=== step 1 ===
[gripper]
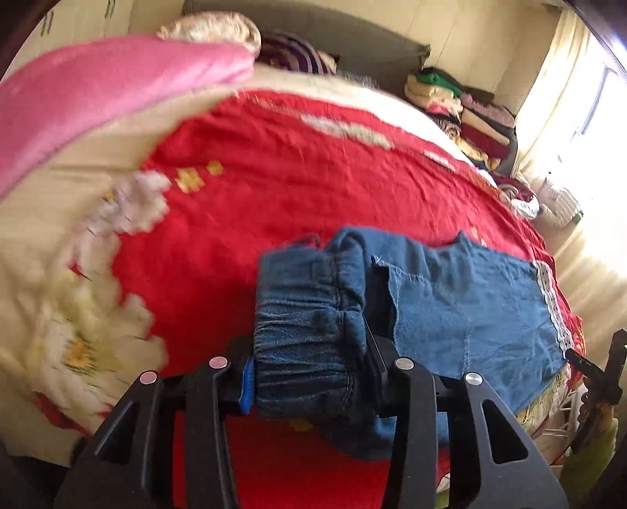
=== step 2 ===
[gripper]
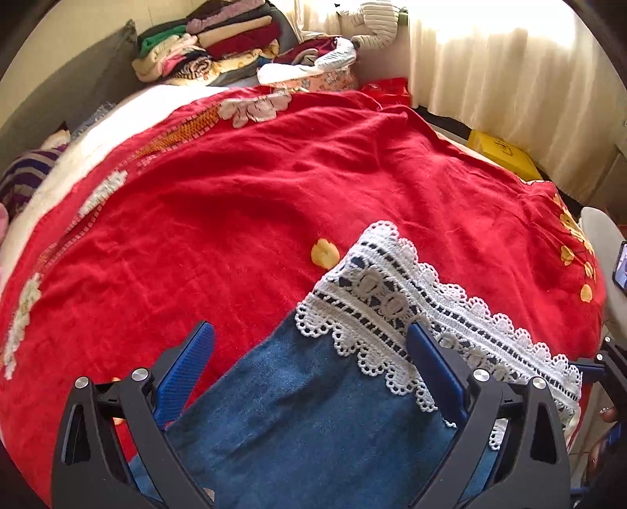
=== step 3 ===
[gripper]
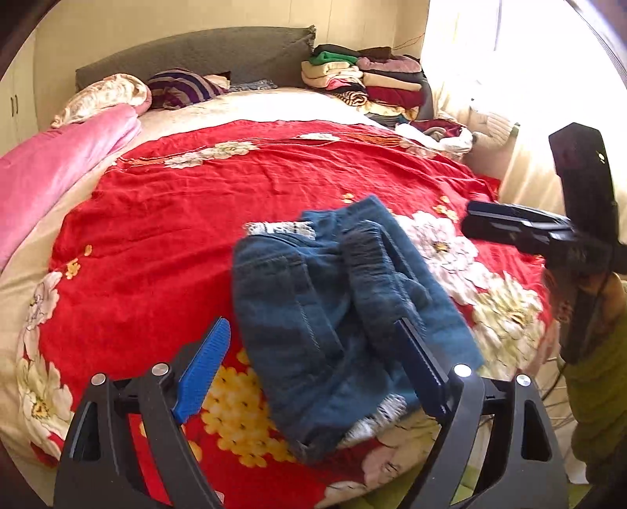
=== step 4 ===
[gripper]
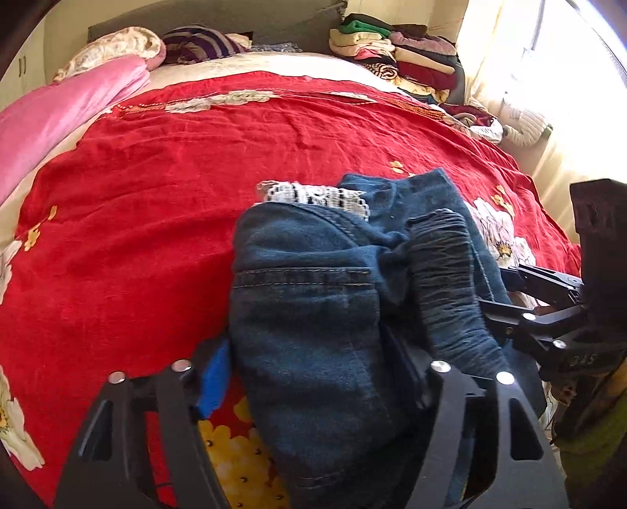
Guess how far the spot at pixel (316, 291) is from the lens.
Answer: 8.9 centimetres
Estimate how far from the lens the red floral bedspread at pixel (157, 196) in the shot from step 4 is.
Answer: 16.5 centimetres
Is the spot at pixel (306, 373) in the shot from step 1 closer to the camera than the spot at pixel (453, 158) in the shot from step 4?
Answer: Yep
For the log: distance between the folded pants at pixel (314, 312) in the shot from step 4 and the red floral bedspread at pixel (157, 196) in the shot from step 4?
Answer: 16.5 centimetres
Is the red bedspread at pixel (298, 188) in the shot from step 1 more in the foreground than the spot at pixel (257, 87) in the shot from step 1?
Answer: Yep
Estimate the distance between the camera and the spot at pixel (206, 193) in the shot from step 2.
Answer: 19.0 centimetres
